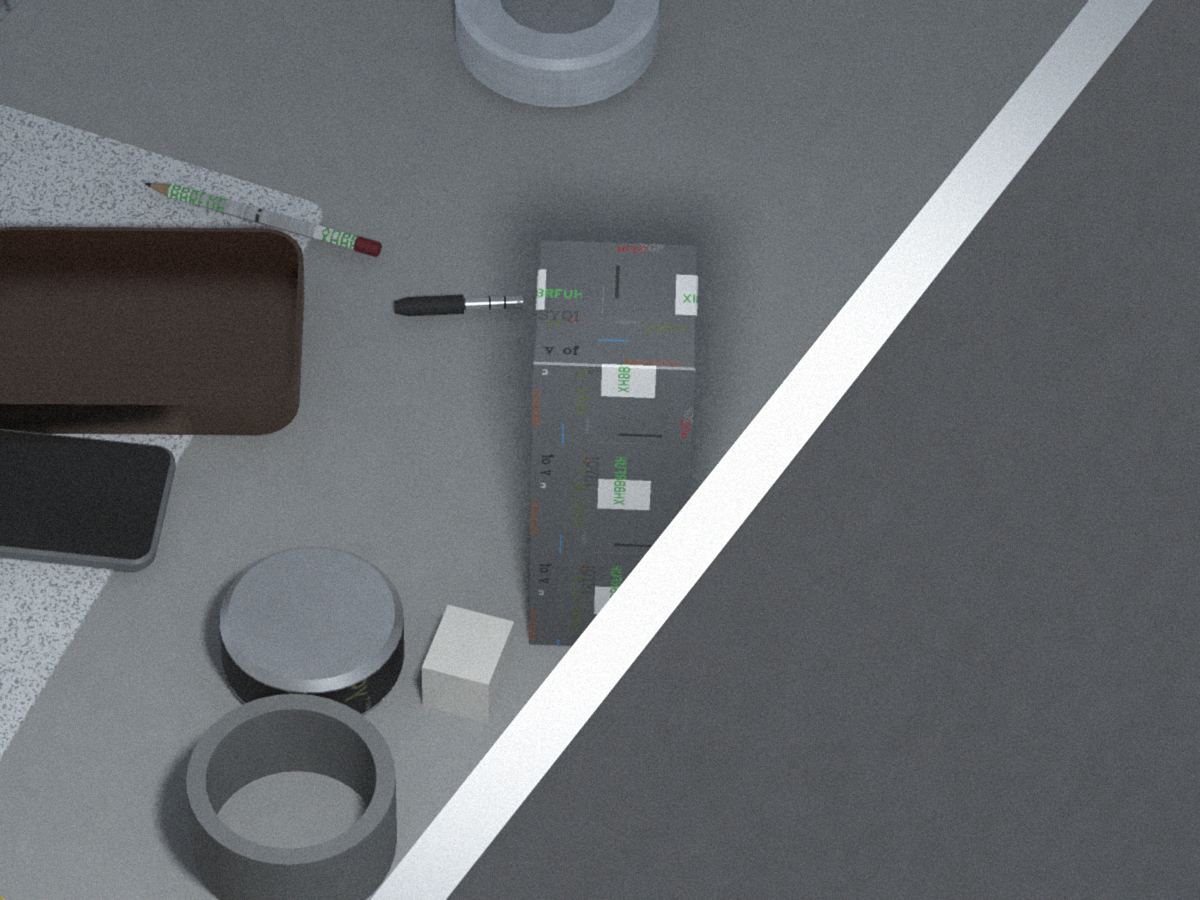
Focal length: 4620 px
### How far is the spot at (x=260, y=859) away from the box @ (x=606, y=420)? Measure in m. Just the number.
0.25

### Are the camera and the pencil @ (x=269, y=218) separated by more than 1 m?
Yes.

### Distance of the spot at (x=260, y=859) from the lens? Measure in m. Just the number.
2.03

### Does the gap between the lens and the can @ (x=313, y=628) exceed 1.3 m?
Yes.

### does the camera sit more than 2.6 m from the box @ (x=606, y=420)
No.

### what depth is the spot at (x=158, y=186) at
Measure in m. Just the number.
2.34

